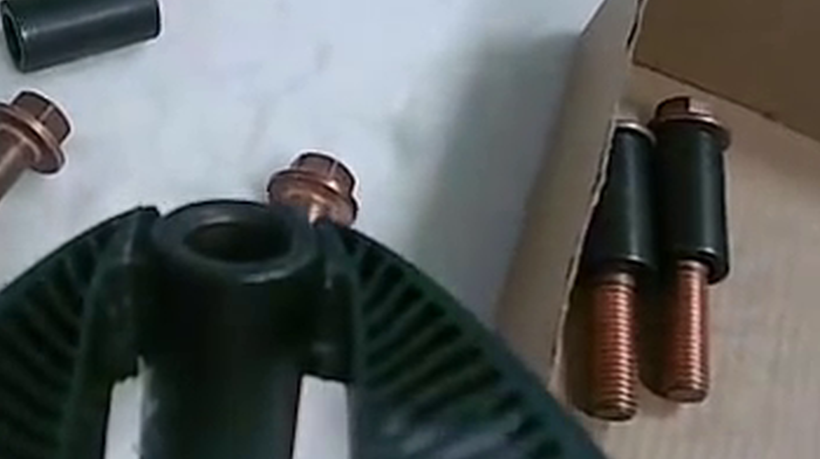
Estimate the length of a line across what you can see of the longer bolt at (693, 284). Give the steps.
True size ~ 7.4 cm
Edge pixels: (690, 99), (696, 401)
Size in the image = sqrt((696 - 690)**2 + (401 - 99)**2) = 302 px
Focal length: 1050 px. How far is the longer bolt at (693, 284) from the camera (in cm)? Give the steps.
Distance from the camera = focal length * true size / size in the image = 1050 * 7.4 / 302 = 25.7 cm
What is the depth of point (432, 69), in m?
0.291
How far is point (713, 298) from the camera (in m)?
0.259
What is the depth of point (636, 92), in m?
0.287
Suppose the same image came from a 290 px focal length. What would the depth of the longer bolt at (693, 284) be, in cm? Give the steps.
Distance from the camera = focal length * true size / size in the image = 290 * 7.4 / 302 = 7.1 cm
